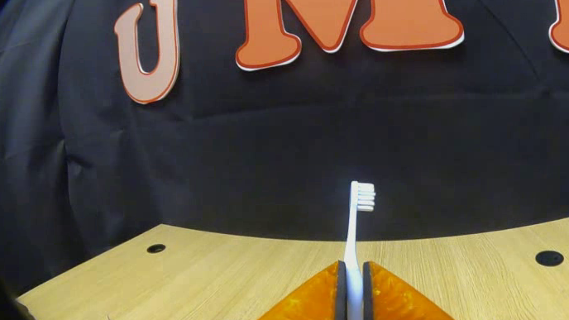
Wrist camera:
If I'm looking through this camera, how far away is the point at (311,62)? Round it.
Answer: 0.38 meters
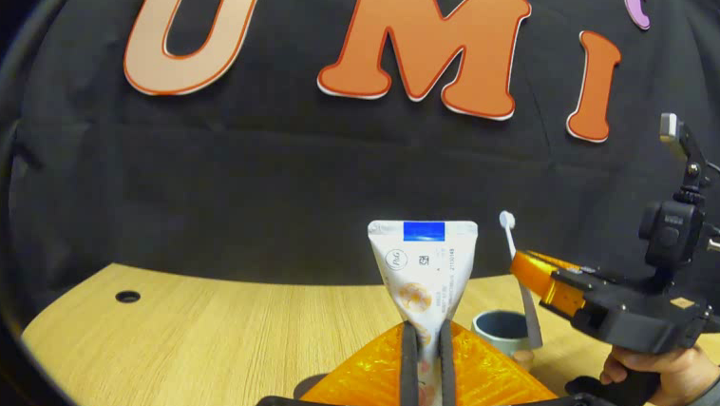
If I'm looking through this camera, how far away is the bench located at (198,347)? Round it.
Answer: 0.34 meters
